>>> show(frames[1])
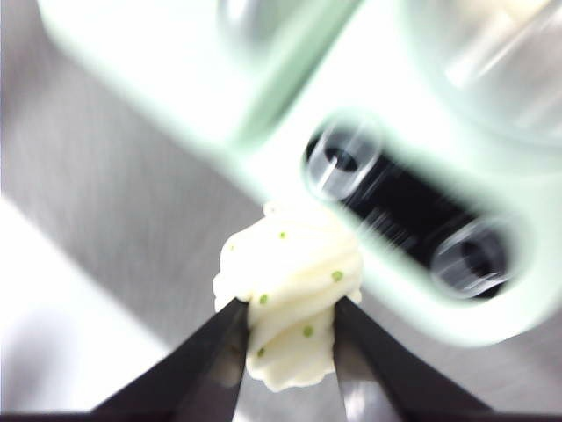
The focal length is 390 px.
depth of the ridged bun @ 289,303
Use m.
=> 0.118 m.
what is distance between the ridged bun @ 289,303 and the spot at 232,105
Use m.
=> 0.123 m.
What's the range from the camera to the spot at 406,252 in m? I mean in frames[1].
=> 0.217 m.
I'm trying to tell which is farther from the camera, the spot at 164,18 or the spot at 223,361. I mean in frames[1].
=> The spot at 164,18.
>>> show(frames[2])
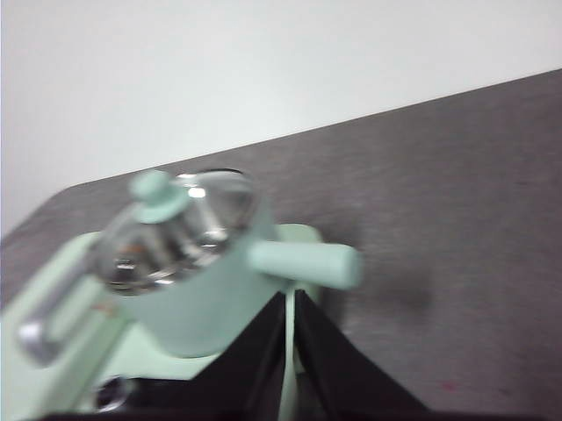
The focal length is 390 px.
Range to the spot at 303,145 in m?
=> 0.731 m.
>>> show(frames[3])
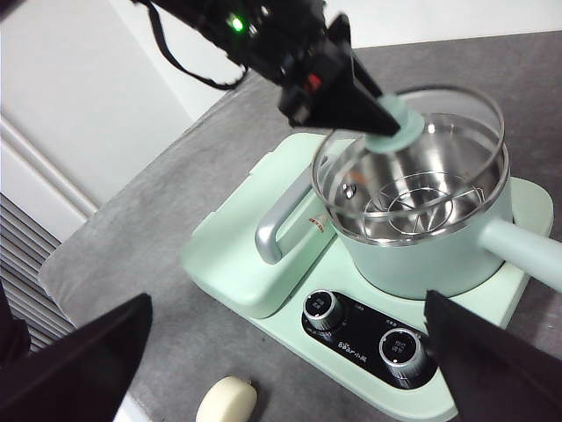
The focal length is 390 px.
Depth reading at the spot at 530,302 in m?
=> 0.363 m.
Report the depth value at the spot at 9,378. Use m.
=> 0.076 m.
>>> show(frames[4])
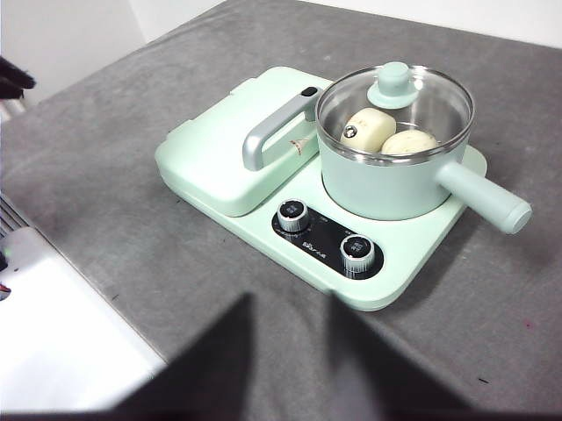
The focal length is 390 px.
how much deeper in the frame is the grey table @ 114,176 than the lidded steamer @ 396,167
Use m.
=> 0.259 m.
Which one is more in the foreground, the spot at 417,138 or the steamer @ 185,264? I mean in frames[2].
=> The steamer @ 185,264.
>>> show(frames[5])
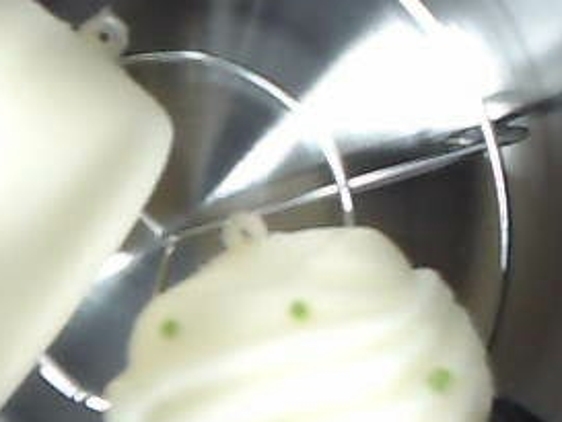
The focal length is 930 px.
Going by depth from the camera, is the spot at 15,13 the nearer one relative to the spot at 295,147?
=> Yes.
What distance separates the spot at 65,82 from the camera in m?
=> 0.122 m.
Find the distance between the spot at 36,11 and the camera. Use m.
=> 0.128 m.
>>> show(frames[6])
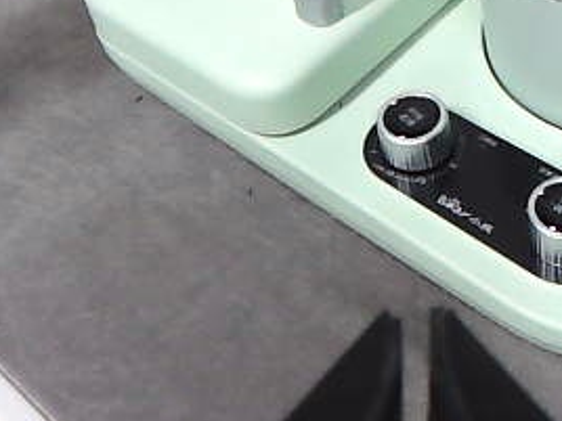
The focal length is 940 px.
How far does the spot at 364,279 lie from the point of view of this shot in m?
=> 0.464 m.
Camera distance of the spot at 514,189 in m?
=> 0.407 m.
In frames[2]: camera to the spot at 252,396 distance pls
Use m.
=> 0.071 m.
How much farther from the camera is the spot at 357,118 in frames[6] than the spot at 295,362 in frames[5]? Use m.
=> 0.337 m.
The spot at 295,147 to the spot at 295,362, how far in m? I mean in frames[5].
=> 0.095 m.
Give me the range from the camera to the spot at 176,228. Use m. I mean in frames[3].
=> 0.700 m.
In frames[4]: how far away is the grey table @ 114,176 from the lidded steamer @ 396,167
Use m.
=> 0.452 m.
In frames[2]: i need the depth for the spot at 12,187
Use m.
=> 1.086 m.
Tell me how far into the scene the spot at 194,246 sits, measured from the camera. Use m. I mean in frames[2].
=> 0.299 m.
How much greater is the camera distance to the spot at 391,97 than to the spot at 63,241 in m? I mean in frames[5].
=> 0.073 m.
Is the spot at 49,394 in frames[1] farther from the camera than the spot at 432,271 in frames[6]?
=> No.
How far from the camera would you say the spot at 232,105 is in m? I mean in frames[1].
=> 0.206 m.
